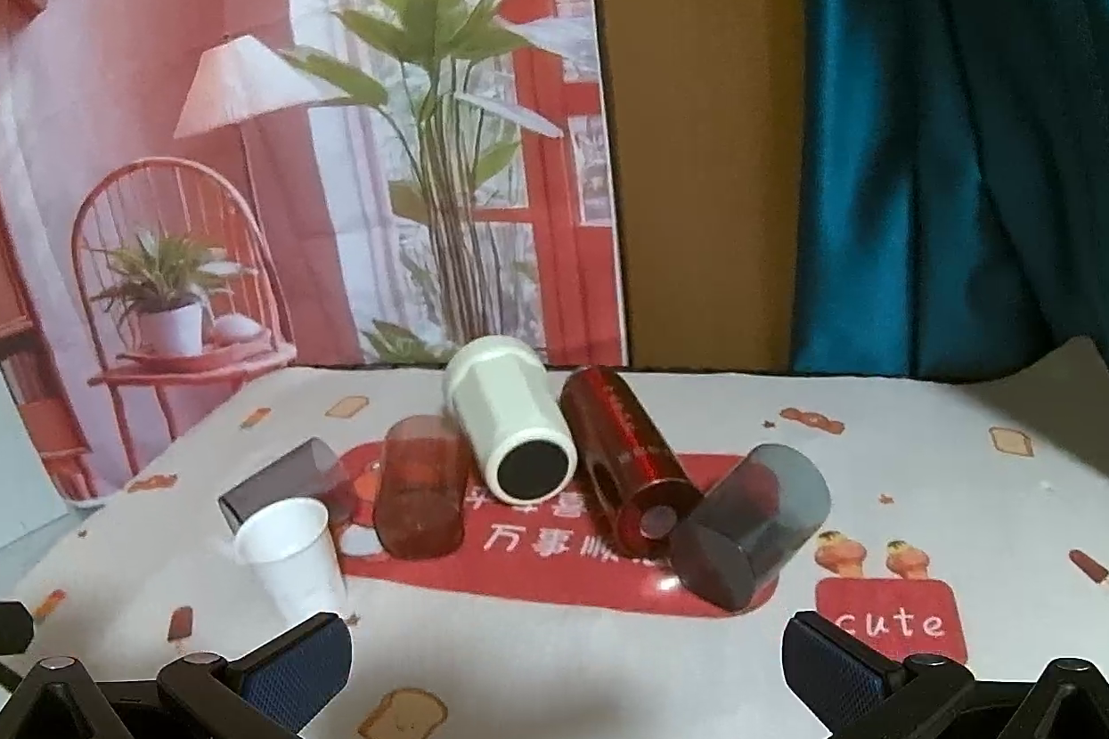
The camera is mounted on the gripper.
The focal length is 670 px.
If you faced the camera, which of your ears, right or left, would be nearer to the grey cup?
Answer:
left
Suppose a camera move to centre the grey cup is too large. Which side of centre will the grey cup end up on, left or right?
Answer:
left
